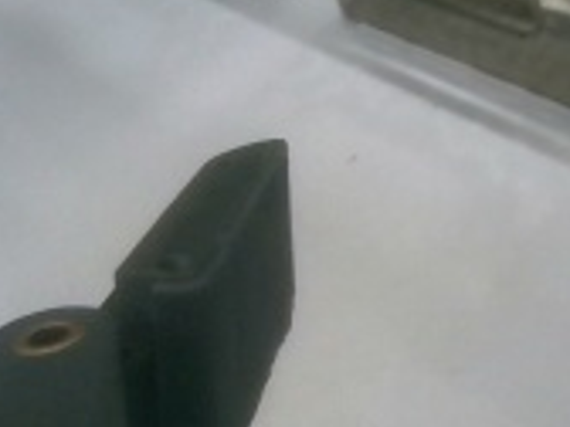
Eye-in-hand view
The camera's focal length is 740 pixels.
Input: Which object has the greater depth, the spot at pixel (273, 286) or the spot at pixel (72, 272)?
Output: spot at pixel (72, 272)
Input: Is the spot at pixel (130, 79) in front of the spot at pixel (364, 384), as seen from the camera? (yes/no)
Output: no
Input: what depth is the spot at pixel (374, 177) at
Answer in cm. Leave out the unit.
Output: 27.9
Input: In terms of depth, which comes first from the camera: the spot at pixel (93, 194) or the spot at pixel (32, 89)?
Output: spot at pixel (93, 194)
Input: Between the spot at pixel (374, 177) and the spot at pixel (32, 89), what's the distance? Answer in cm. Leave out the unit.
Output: 18.9
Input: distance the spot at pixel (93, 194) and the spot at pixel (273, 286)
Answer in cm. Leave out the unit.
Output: 24.4
